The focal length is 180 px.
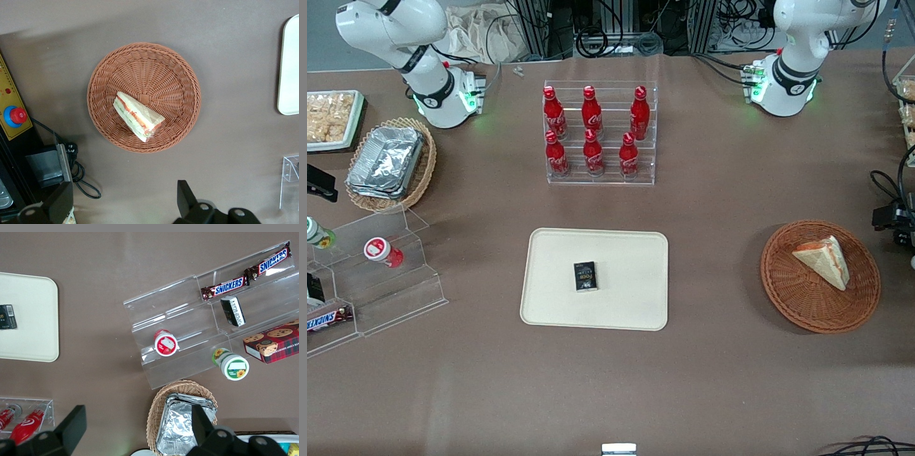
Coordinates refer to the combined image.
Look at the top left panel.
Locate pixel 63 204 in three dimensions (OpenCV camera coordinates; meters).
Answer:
(-0.061, 0.064, 0.127)

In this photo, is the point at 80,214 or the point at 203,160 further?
the point at 80,214

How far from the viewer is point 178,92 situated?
50.3cm

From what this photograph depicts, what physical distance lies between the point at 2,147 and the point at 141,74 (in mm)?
369

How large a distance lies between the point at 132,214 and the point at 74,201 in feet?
0.689

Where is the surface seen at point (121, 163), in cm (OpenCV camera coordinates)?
(-9.6, 15.8, 58.7)

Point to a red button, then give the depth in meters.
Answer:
(16, 116), 0.458 meters

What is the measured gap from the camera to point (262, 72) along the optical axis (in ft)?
1.617

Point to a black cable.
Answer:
(81, 179)

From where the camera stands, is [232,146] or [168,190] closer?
[232,146]

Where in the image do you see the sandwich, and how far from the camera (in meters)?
[139,116], 0.433 meters

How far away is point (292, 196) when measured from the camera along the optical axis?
63.0 centimetres

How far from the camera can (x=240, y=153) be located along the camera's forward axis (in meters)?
0.575

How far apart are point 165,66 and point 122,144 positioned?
0.245 meters

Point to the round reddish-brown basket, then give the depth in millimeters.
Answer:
[177, 79], 492 millimeters

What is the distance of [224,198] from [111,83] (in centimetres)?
54.6

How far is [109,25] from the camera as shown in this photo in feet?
1.496

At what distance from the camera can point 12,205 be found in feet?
1.553

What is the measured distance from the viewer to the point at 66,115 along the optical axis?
534 mm

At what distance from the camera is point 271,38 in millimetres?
464

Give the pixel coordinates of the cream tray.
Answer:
[290, 69]

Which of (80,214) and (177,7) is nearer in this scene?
(177,7)
